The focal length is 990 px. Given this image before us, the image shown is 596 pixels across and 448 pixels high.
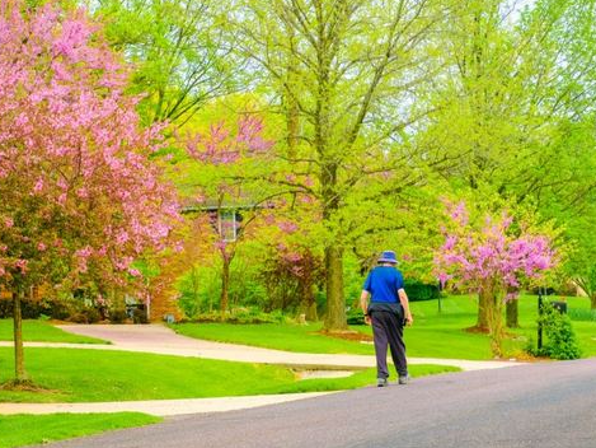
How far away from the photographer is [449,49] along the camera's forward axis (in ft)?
98.3

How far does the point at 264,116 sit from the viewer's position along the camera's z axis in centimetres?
3120

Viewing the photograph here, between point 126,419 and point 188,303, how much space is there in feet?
117

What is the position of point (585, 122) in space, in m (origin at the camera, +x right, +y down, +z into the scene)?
(10.72, -3.77, 36.57)

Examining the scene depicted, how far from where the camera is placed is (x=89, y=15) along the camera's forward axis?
31.6 meters

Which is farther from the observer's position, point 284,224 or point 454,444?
point 284,224

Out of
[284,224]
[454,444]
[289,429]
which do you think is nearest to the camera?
[454,444]

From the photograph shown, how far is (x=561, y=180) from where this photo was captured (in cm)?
3698

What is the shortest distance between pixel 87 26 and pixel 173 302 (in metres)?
18.7

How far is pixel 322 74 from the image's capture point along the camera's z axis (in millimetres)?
29163

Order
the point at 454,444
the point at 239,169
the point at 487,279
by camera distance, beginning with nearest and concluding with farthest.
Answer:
the point at 454,444 < the point at 487,279 < the point at 239,169

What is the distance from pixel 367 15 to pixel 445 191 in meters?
6.34

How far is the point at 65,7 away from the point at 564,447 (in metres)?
27.0

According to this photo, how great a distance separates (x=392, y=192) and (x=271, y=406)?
16876 mm

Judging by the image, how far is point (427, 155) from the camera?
29.5m

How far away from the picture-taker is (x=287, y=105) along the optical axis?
1192 inches

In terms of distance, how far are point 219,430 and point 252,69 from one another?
876 inches

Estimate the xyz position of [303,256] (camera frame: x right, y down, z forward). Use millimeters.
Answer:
(212, 1340, 41018)

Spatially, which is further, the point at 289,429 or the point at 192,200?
the point at 192,200

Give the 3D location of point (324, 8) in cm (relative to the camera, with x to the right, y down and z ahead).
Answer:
(79, -636, 2914)

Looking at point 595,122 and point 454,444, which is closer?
point 454,444

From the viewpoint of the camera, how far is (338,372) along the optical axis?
21.7 m

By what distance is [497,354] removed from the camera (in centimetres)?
2622
